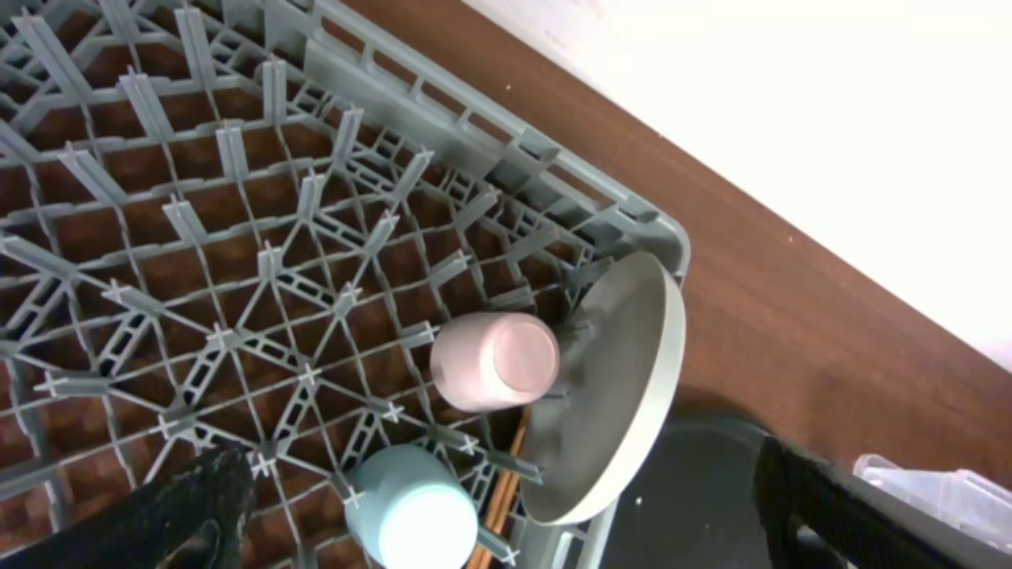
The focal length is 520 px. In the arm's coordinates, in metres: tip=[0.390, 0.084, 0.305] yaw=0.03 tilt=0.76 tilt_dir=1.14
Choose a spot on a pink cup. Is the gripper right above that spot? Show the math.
Pink cup: pixel (494, 362)
Where the gripper would land: (341, 413)
Offset right in the image ≈ 0.080 m
Offset up in the image ≈ 0.034 m
Image right, in the arm's axes = (cos(yaw), sin(yaw)) = (cos(0.03), sin(0.03)) = (1.000, 0.030)
Image up, in the arm's axes = (-sin(yaw), cos(yaw)) = (-0.030, 1.000)
Move = offset right * image right + offset up * image up = 0.080 * (1.000, 0.030) + 0.034 * (-0.030, 1.000) = (0.079, 0.036) m
Goal = tip + move = (0.390, 0.084) + (0.079, 0.036) = (0.469, 0.120) m
Length of the move = sqrt(0.079^2 + 0.036^2) = 0.087 m
Lined up (within 0.02 m)? 0.087 >= 0.02, so no
